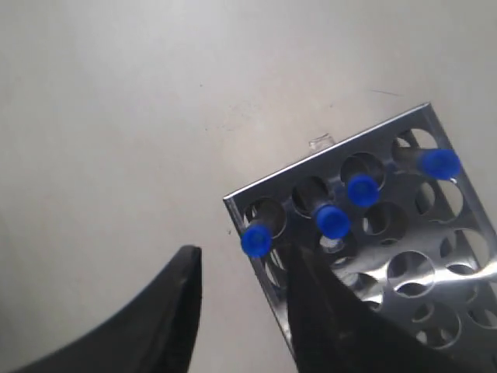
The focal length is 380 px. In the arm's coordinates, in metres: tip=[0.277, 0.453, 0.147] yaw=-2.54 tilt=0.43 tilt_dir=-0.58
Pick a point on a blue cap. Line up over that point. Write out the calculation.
Blue cap: at (440, 163)
Going straight down, the gripper lands at: (257, 255)
Offset right in the picture ~ 0.068 m
Offset up in the picture ~ 0.037 m
Picture right, in the arm's axes = (cos(yaw), sin(yaw)) = (cos(-2.54), sin(-2.54)) = (-0.824, -0.566)
Picture up, in the arm's axes = (-sin(yaw), cos(yaw)) = (0.566, -0.824)
Move = offset right * picture right + offset up * picture up = 0.068 * (-0.824, -0.566) + 0.037 * (0.566, -0.824) = (-0.035, -0.069) m
Target = tip + move = (0.277, 0.453) + (-0.035, -0.069) = (0.242, 0.384) m
Distance to move = sqrt((-0.035)**2 + (-0.069)**2) = 0.077 m
Lined up before the move (within 0.02 m)? 0.077 >= 0.02, so no
